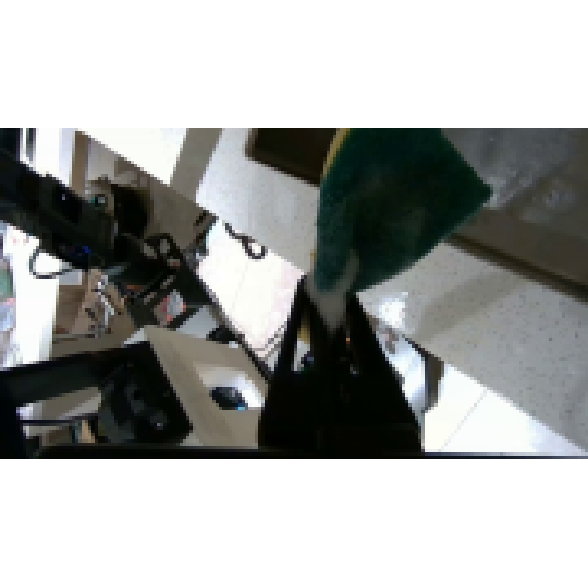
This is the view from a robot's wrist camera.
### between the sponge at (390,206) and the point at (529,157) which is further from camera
the point at (529,157)

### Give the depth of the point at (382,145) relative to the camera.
0.09m

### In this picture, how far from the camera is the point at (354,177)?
0.09m

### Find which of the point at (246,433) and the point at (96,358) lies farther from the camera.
the point at (246,433)

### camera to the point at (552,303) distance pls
0.24m

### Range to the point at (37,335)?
1.18m

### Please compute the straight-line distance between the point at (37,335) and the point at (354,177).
1.53m

